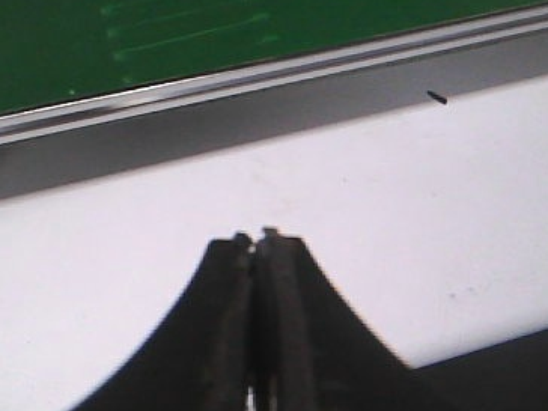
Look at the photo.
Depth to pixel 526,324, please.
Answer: 37.6 centimetres
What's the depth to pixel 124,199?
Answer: 38.5 centimetres
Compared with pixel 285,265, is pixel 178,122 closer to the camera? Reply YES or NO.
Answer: NO
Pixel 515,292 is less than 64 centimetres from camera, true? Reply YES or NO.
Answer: YES
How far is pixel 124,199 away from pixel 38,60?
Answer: 8.6 centimetres
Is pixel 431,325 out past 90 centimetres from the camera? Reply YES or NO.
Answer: NO
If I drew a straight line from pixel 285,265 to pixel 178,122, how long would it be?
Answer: 31.2 centimetres
